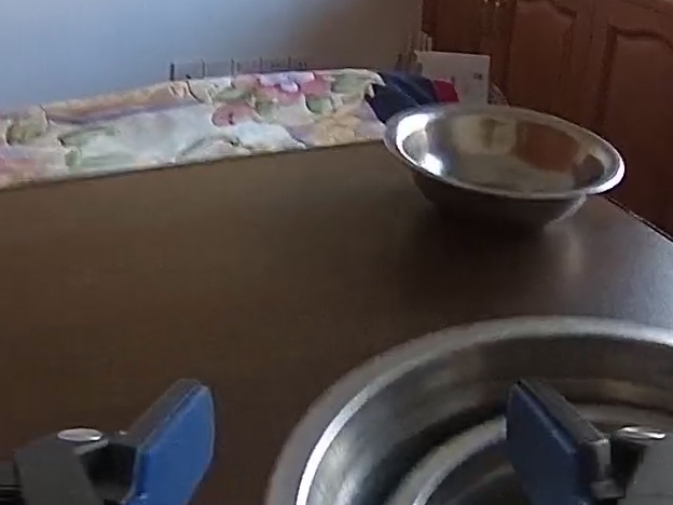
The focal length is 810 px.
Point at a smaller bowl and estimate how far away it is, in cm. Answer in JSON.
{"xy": [510, 166], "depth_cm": 47.6}
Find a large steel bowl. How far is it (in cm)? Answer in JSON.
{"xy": [655, 376], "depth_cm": 20.4}
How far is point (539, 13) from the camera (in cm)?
185.5
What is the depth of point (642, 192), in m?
1.628
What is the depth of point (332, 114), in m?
1.362
